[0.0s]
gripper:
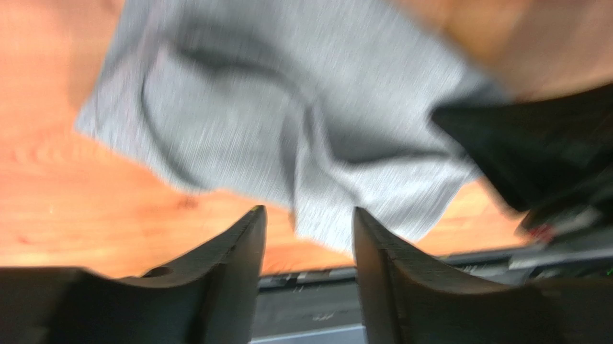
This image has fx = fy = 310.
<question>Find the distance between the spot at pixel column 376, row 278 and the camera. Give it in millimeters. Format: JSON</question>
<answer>{"answer_mm": 96}</answer>
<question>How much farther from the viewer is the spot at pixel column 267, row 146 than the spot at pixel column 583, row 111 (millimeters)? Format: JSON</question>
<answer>{"answer_mm": 59}</answer>
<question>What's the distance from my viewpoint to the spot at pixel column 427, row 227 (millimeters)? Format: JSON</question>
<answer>{"answer_mm": 257}</answer>
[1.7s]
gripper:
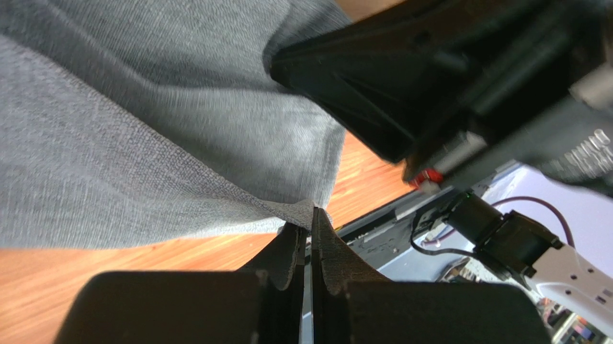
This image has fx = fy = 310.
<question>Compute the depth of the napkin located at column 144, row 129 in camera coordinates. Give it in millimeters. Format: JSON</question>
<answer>{"answer_mm": 131}</answer>
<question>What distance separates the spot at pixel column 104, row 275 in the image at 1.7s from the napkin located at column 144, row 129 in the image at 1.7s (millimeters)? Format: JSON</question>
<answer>{"answer_mm": 113}</answer>
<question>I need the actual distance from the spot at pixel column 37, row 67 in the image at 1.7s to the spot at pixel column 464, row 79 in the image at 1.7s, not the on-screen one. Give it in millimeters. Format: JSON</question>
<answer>{"answer_mm": 148}</answer>
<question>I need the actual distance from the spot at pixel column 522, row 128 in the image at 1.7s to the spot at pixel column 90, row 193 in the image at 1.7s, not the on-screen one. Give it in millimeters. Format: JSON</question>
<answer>{"answer_mm": 176}</answer>
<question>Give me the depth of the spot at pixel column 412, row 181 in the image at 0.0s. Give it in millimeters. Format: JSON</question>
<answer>{"answer_mm": 228}</answer>
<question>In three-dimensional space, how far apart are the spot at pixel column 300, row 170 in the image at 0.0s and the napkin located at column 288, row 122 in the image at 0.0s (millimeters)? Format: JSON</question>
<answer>{"answer_mm": 33}</answer>
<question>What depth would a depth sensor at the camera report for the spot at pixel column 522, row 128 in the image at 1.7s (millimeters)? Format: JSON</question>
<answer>{"answer_mm": 95}</answer>
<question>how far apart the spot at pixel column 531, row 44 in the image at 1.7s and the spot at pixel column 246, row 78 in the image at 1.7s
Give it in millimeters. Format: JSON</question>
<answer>{"answer_mm": 120}</answer>
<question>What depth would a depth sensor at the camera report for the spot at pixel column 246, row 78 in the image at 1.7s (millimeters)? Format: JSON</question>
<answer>{"answer_mm": 158}</answer>
